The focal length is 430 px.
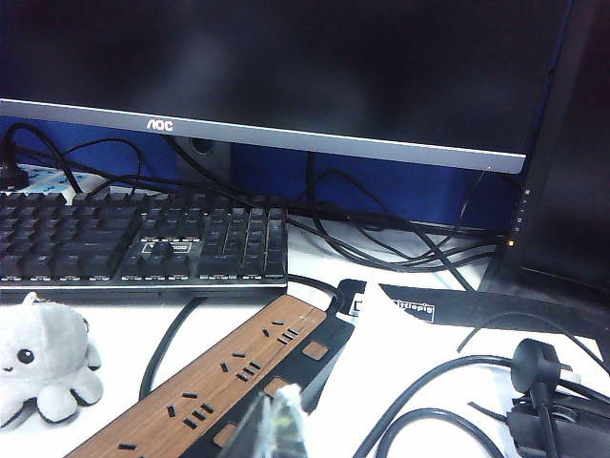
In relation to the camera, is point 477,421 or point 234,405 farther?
point 477,421

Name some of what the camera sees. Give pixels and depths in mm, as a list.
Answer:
- octopus (43, 358): 263 mm
- wood-topped power strip (211, 383): 264 mm

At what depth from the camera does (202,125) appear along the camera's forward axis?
0.379 m

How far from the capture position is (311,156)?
1.387ft

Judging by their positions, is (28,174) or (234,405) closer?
(234,405)

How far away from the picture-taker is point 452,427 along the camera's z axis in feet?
0.936

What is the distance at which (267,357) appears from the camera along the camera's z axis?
0.288 metres

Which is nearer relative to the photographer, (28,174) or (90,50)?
(90,50)

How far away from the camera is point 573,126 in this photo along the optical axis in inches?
13.53

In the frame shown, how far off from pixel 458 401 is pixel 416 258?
0.183 m

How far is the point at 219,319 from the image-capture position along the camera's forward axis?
0.371m

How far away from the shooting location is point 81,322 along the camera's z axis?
0.293 meters

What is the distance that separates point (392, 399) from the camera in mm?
299

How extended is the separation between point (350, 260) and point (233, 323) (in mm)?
158

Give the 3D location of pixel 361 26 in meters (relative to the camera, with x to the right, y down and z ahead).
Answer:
(0.039, -0.153, 0.330)

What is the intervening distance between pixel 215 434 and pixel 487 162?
28.2cm

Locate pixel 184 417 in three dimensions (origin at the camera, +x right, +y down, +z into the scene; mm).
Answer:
(-70, 105, 241)

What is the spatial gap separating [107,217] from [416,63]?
314mm
